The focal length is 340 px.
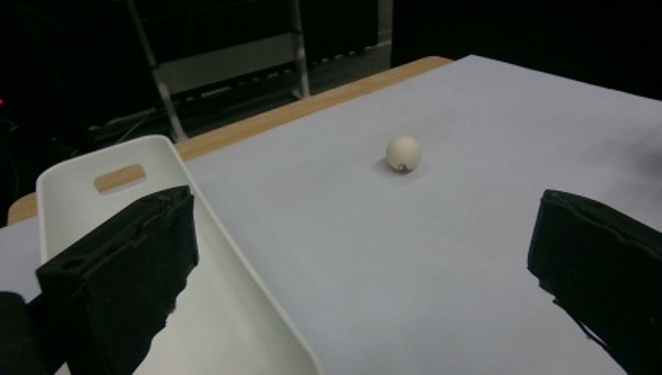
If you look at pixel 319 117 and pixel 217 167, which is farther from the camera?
pixel 319 117

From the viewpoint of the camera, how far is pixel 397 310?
257 mm

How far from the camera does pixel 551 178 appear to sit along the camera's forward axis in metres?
0.369

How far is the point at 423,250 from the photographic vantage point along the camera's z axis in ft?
0.987

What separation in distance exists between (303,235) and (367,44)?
2678 millimetres

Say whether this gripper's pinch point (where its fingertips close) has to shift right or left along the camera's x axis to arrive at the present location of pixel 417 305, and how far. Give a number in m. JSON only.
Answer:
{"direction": "right", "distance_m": 0.057}

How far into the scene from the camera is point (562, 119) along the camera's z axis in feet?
1.532

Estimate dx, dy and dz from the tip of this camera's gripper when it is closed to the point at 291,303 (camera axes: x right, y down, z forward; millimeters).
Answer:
(-41, 84, 153)

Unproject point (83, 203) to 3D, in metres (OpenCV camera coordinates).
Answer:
(-0.215, 0.014, 0.293)

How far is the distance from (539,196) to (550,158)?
0.081 meters

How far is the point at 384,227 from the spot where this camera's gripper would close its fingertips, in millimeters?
219

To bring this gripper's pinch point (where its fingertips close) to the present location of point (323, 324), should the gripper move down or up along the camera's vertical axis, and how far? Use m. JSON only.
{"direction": "down", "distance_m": 0.094}

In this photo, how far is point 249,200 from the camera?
1.220ft

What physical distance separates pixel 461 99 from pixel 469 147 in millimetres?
145

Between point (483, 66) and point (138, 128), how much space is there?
75.38 inches

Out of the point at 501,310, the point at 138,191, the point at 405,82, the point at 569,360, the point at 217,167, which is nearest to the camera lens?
the point at 569,360

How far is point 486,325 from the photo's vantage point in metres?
0.243

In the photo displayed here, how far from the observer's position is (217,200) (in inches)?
14.78

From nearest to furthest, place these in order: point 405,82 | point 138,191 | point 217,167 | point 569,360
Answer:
point 569,360
point 138,191
point 217,167
point 405,82

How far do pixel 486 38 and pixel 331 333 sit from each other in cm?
87.8

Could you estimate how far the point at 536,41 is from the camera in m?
0.752

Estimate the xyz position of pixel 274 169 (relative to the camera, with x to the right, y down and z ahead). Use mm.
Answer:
(-70, -22, 416)

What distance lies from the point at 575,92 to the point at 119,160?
629 millimetres

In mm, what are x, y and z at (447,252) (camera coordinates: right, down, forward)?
(102, 57, 298)

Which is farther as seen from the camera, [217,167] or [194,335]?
[217,167]

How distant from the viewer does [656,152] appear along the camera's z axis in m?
0.396

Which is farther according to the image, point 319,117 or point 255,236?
point 319,117
